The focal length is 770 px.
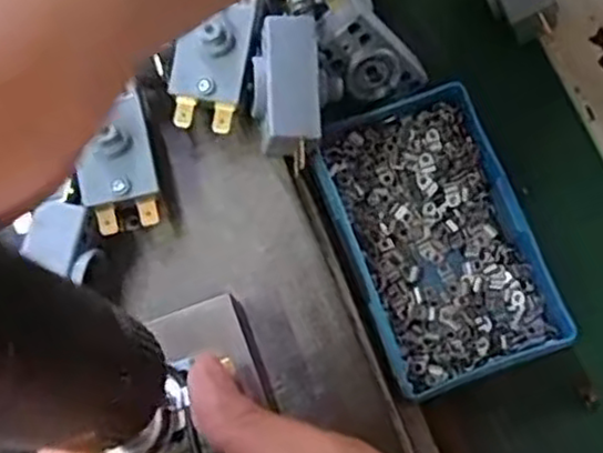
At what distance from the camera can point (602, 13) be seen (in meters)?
0.346

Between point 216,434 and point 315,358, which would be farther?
point 315,358

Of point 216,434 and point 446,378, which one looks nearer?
point 216,434

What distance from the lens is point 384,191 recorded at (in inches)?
12.71

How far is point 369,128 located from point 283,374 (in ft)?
0.354

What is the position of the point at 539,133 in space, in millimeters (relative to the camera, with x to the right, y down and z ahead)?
(110, -43, 354)

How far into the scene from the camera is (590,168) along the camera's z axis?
0.353 meters

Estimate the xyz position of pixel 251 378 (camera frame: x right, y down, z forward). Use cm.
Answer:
(-1.7, 5.1, 26.0)

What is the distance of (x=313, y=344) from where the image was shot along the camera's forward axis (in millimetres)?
285

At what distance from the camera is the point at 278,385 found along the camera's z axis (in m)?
0.284

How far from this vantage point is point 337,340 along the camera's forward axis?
11.30 inches

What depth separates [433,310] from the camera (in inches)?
12.19

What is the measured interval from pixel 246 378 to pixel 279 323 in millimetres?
34

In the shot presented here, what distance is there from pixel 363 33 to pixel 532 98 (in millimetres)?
103

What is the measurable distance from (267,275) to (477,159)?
0.332ft

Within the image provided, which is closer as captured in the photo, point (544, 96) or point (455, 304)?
point (455, 304)

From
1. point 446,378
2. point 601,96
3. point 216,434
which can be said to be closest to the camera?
point 216,434

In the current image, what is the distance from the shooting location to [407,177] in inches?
12.73

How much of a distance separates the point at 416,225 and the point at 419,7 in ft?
0.341

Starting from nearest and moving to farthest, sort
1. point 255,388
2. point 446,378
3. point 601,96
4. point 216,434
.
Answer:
point 216,434, point 255,388, point 446,378, point 601,96

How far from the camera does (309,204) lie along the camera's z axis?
304mm

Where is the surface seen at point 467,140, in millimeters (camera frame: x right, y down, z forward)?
(69, -36, 321)

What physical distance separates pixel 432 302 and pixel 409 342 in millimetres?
20
